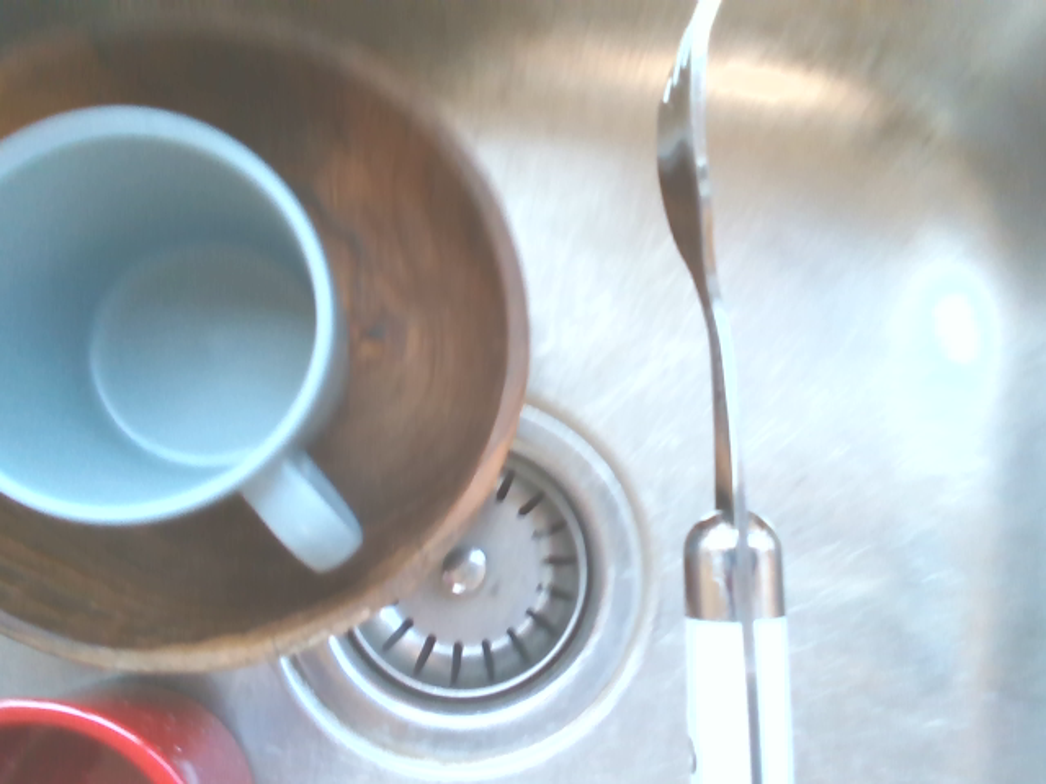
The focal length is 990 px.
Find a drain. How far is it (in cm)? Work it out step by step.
Position in the image: (492, 619)
Opposite edges: (413, 688), (573, 513)
Size in pixels = sqrt((573 - 413)**2 + (688 - 513)**2) = 237 px
True size ~ 7.4 cm
Depth = focal length * true size / size in pixels = 990 * 7.4 / 237 = 30.9 cm
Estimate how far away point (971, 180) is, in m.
0.319
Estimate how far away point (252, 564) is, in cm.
28.3
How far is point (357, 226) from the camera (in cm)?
29.9
